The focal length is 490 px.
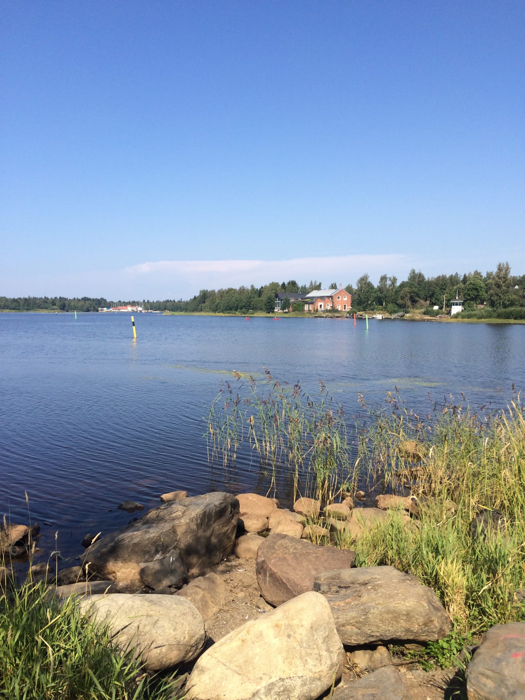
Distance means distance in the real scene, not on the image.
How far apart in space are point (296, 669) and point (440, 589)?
2207mm

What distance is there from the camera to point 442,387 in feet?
91.5

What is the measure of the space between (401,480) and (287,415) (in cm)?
530

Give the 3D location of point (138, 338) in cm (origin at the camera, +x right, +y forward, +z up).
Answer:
(-1855, 7381, 178)

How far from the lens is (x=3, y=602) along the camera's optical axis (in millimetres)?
6133

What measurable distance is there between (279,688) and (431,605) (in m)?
1.91

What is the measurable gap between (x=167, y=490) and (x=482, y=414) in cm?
1287

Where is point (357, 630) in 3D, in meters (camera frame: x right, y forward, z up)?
(1.08, 5.61, -3.20)

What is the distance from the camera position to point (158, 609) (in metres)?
5.69

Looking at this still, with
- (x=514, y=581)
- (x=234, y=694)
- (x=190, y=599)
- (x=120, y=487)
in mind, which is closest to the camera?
(x=234, y=694)

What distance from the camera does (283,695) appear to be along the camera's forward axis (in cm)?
480

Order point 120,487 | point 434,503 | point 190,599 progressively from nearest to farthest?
point 190,599 → point 434,503 → point 120,487

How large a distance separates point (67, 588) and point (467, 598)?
5438 millimetres

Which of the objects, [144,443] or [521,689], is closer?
[521,689]

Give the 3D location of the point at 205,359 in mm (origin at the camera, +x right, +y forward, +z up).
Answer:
(-4904, 42344, -830)

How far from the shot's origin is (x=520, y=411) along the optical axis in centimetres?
1177

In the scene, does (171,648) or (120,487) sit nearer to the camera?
(171,648)

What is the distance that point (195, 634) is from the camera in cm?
577

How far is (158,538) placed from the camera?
29.3ft

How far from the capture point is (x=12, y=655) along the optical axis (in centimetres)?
385

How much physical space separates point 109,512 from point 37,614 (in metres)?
7.60

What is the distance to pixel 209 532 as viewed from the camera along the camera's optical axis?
367 inches

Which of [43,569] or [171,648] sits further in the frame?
[43,569]
